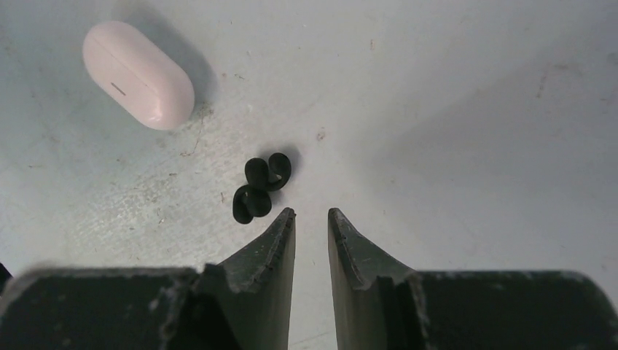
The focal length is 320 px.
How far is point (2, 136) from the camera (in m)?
0.231
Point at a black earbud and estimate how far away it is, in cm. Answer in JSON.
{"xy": [251, 205], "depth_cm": 18.5}
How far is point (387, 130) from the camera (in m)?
0.165
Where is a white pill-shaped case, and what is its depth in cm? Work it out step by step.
Location: (135, 73)
Edges: (89, 32), (187, 118)
Apparent span = sqrt((187 - 89)^2 + (118 - 32)^2) = 130 px
Physical span: about 6.6 cm
Depth = focal length * physical span / apparent span = 320 * 6.6 / 130 = 16.2 cm
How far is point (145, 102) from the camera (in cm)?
16.6
